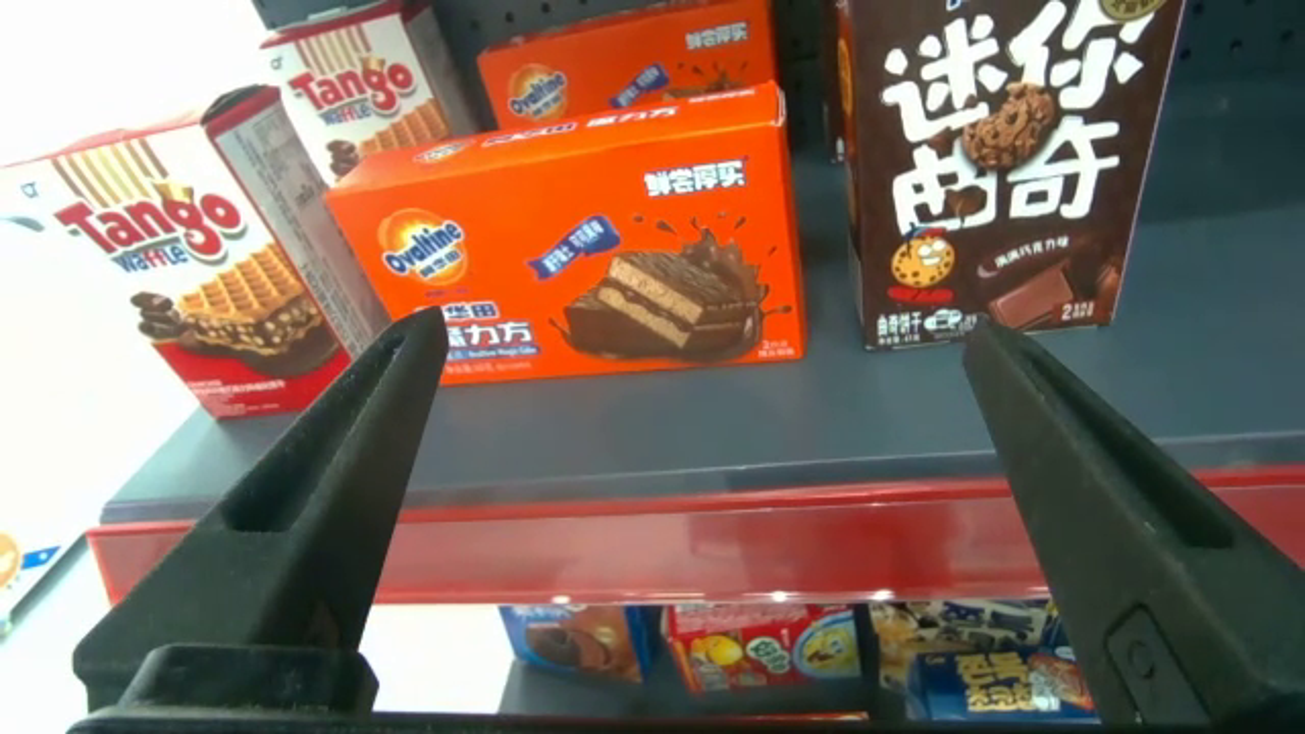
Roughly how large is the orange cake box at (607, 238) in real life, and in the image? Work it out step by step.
Physical size: about 17.5 cm
Endpoints: (361, 262), (794, 220)
Size in the image = sqrt((794 - 361)^2 + (262 - 220)^2) = 435 px
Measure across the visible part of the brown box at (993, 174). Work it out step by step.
Physical size: about 9.2 cm
Endpoints: (849, 174), (1142, 174)
Size in the image = 1142 - 849 = 293 px
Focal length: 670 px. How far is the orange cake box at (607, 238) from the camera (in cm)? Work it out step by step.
Distance from the camera = focal length * physical size / size in the image = 670 * 17.5 / 435 = 27.0 cm
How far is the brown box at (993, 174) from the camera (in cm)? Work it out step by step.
Distance from the camera = focal length * physical size / size in the image = 670 * 9.2 / 293 = 21.0 cm
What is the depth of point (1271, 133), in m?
0.330
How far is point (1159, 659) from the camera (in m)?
0.076
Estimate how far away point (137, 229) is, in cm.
25.5
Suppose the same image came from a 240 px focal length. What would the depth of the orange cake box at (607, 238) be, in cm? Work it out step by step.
Distance from the camera = focal length * physical size / size in the image = 240 * 17.5 / 435 = 9.7 cm
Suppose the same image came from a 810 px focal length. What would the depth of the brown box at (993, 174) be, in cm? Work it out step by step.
Distance from the camera = focal length * physical size / size in the image = 810 * 9.2 / 293 = 25.4 cm
